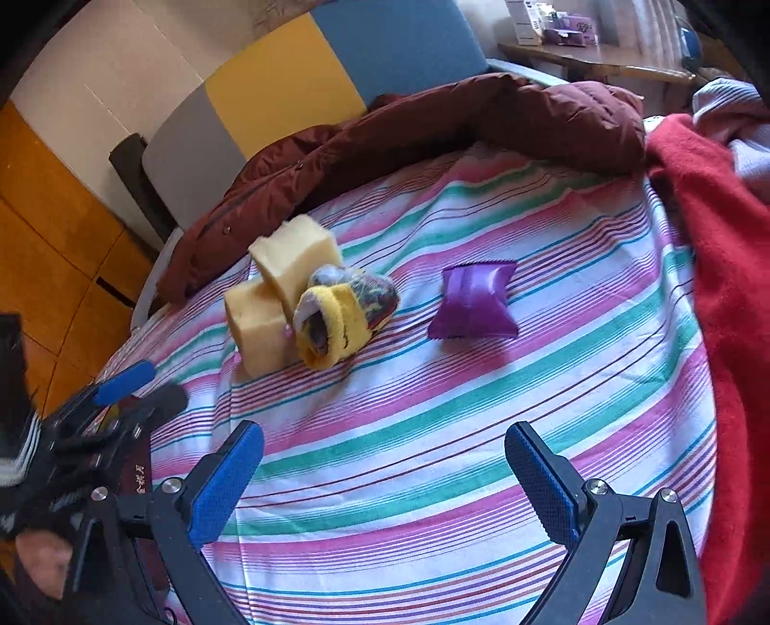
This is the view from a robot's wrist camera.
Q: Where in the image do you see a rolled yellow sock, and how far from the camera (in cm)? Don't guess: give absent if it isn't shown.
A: (344, 315), 18.3 centimeters
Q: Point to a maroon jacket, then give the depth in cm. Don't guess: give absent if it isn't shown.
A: (433, 130), 25.9 centimeters
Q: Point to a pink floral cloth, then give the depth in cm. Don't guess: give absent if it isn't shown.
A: absent
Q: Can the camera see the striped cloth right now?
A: yes
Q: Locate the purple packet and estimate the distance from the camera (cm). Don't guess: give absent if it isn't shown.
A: (474, 301), 16.7 centimeters
